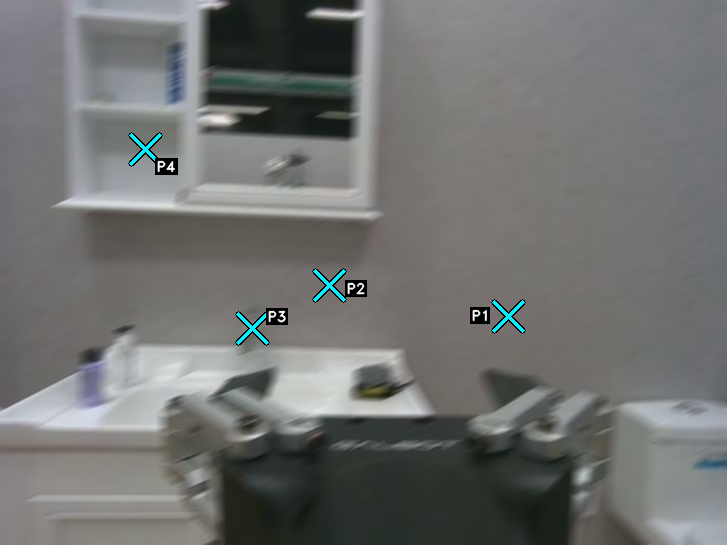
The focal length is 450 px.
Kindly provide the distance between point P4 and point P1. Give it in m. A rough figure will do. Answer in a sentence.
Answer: I'd say 1.1 meters.
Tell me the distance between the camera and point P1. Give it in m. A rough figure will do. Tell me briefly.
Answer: Maybe 1.3 meters.
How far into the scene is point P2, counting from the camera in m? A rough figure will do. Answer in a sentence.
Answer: The depth is 1.3 meters.
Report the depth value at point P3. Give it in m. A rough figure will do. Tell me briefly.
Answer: Maybe 1.2 meters.
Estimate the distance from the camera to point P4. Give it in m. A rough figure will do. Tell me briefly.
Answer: Approximately 1.2 meters.
